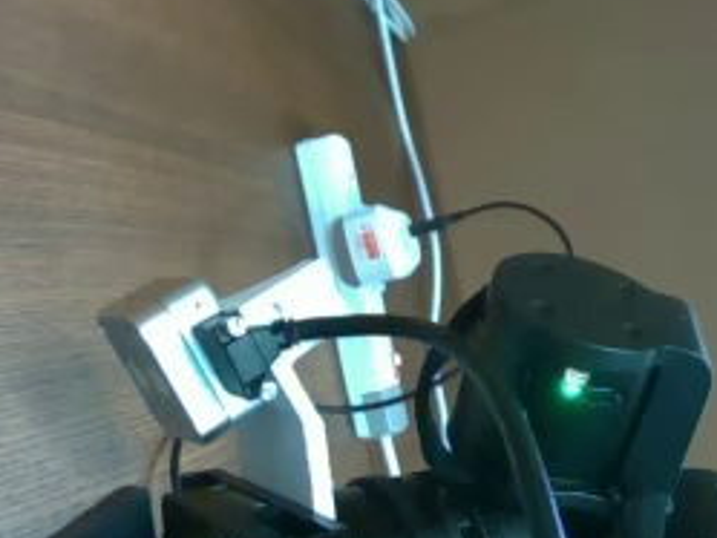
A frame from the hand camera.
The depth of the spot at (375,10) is nine hundred three millimetres.
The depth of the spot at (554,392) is two hundred fifty-two millimetres.
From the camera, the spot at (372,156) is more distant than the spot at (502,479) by five hundred twenty-five millimetres.
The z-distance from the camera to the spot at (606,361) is two hundred forty-seven millimetres.
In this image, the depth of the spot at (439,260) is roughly eight hundred ninety-eight millimetres.
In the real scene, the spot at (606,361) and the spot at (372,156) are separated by five hundred sixty-two millimetres, point to point.
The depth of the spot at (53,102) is three hundred eighty-five millimetres.
